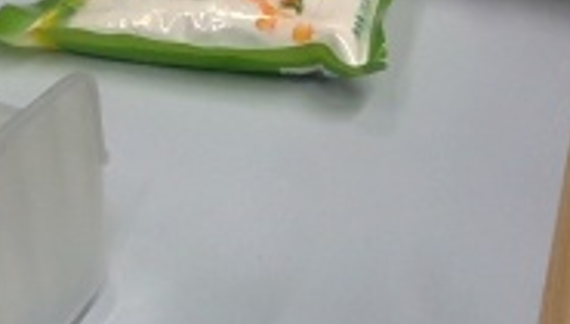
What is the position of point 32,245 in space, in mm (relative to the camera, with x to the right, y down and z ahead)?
(-66, 22, 173)

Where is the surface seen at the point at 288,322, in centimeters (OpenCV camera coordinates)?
(0.0, 5.1, 22.3)

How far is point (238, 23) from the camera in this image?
32.2cm

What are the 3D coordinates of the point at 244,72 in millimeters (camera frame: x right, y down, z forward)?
(-21, -46, 342)

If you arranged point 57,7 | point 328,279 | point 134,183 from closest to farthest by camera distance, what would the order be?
point 328,279 → point 134,183 → point 57,7

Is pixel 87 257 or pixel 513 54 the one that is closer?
pixel 87 257

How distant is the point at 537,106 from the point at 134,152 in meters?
0.19

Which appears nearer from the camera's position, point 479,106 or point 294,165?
point 294,165

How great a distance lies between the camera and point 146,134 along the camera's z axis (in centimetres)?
30.0

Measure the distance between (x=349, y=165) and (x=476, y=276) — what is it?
0.229 ft

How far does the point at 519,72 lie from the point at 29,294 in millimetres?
259

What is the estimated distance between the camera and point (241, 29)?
321 millimetres

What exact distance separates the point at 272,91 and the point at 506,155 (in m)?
0.11

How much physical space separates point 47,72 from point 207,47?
89 mm

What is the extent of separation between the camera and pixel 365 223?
0.26 m

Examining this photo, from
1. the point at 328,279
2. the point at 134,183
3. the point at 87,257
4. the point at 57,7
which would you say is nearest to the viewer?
the point at 87,257

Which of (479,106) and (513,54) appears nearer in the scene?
(479,106)

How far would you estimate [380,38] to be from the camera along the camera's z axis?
33.2 centimetres

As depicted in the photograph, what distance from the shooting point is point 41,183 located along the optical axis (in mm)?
166

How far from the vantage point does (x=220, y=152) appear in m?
0.29

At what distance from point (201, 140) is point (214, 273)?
0.256 ft

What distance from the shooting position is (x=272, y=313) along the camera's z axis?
0.739 ft

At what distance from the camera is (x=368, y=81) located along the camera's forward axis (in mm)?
336
